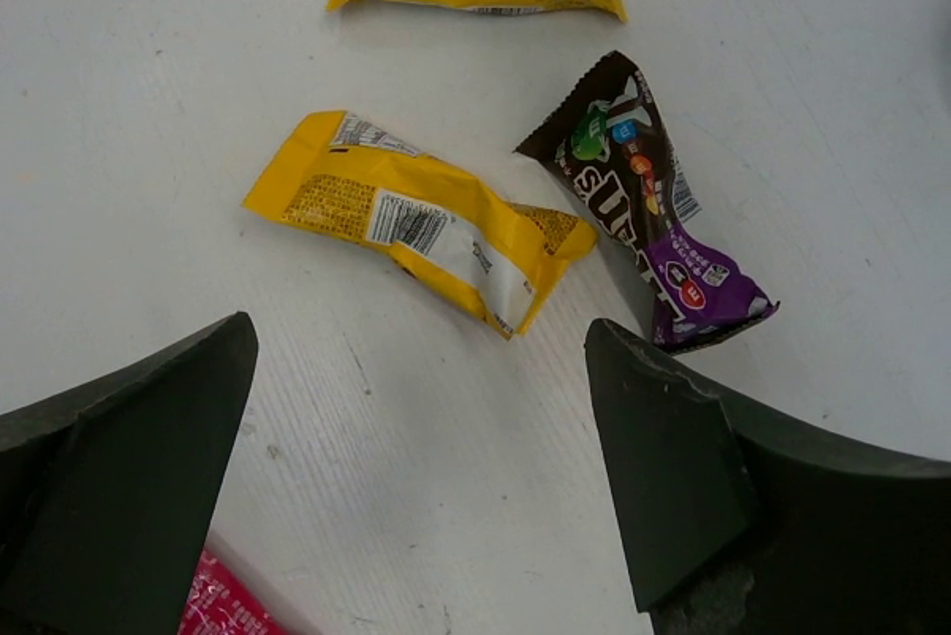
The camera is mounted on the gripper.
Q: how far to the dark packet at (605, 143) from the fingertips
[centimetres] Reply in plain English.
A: It's 12.8 cm.
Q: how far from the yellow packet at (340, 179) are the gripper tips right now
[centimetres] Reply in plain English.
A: The gap is 11.4 cm.
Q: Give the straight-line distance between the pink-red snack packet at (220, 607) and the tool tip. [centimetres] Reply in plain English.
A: Looks like 18.1 cm.
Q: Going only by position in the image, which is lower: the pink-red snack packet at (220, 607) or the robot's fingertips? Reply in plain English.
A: In the image, the pink-red snack packet at (220, 607) appears lower than the robot's fingertips.
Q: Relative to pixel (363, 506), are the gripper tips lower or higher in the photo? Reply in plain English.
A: In the photo, the gripper tips appear higher than pixel (363, 506).
